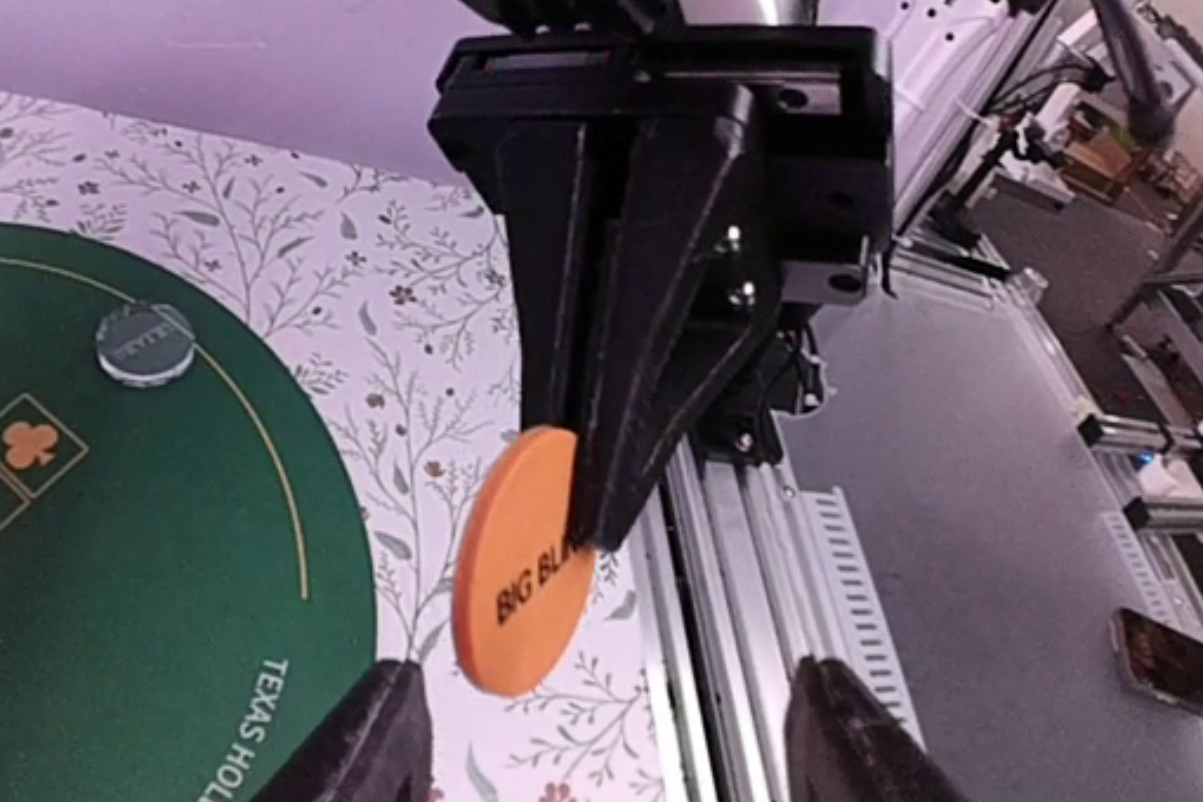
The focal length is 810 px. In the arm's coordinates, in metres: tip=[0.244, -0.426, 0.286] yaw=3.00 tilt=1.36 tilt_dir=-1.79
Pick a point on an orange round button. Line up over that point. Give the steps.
Orange round button: at (522, 583)
Going straight down, the gripper lands: below the image
Gap right in the image: about -0.008 m
Gap up in the image: about 0.027 m
Image right, in the arm's axes = (cos(yaw), sin(yaw)) = (cos(3.00), sin(3.00)) = (-0.990, 0.141)
Image up, in the arm's axes = (-sin(yaw), cos(yaw)) = (-0.141, -0.990)
Move = gap right * image right + gap up * image up = -0.008 * (-0.990, 0.141) + 0.027 * (-0.141, -0.990) = (0.004, -0.028) m
Goal = tip + move = (0.244, -0.426) + (0.004, -0.028) = (0.248, -0.454) m
Distance to move = sqrt(0.004^2 + (-0.028)^2) = 0.028 m
Lined up already (within 0.02 m)? 0.028 >= 0.02, so no
